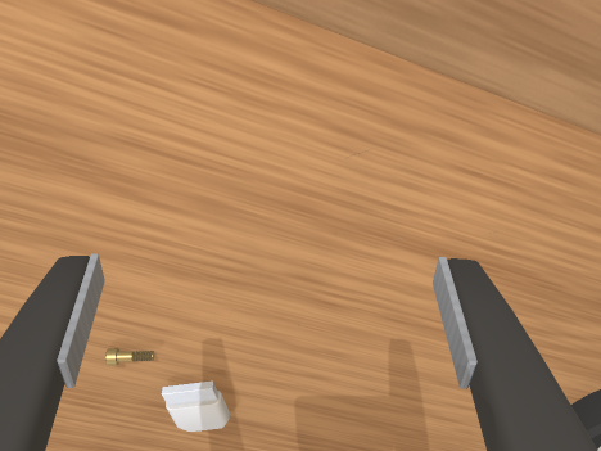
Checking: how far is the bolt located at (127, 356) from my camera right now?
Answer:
~29.3 cm.
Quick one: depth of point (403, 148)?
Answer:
~22.5 cm.
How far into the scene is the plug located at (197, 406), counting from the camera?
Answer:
~31.7 cm.
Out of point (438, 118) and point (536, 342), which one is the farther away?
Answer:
Point (536, 342).
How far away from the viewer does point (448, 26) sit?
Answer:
~19.5 cm.
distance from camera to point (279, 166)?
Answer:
~22.9 cm.
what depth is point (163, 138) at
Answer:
~21.9 cm.
